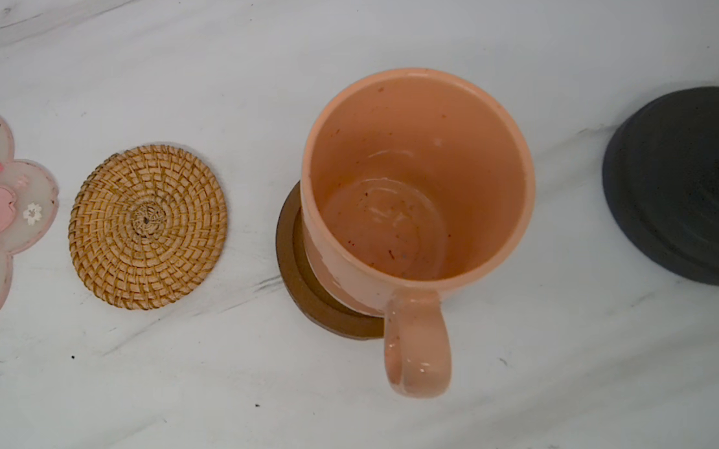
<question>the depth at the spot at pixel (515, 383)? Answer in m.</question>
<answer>roughly 0.264 meters</answer>
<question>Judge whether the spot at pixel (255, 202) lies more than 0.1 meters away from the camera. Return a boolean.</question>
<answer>true</answer>
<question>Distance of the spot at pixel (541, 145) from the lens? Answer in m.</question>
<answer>roughly 0.314 meters</answer>
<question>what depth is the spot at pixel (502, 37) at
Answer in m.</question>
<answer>roughly 0.339 meters</answer>
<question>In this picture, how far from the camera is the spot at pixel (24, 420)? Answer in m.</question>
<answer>roughly 0.216 meters</answer>
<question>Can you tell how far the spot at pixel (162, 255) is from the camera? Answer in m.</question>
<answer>roughly 0.255 meters</answer>
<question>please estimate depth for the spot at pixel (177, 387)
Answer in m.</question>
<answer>roughly 0.236 meters</answer>
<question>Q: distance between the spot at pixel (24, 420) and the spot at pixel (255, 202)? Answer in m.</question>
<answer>roughly 0.192 meters</answer>
